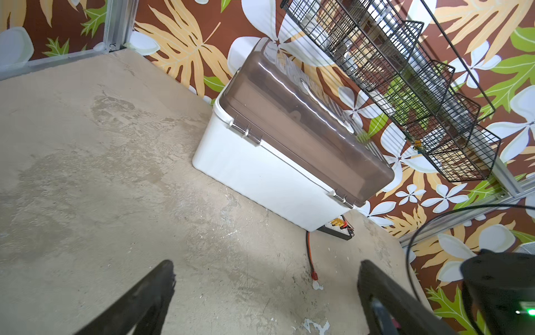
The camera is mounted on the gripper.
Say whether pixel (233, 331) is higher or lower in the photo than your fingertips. lower
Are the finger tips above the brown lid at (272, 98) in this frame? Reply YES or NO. NO
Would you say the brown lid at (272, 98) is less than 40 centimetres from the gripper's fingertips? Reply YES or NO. YES
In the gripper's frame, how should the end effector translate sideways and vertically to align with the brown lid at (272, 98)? right: 1.2 centimetres and up: 4.8 centimetres
